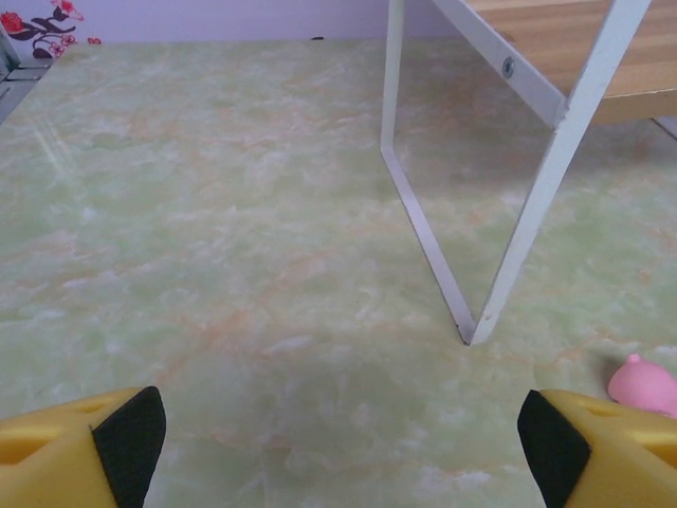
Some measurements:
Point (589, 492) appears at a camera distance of 75 millimetres.
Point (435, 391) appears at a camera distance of 239 millimetres.
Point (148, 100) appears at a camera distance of 438 millimetres.
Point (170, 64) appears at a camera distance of 489 millimetres.
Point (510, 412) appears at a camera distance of 231 millimetres.
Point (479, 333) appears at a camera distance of 242 millimetres.
